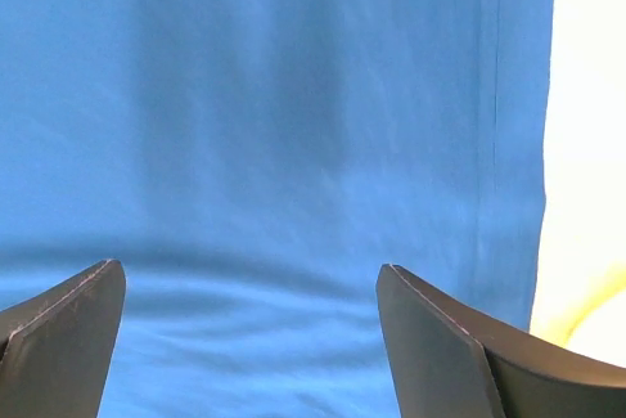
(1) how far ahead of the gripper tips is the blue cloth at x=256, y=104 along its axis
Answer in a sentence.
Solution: The remaining forward travel before the fingers are even with the blue cloth is 8.5 cm.
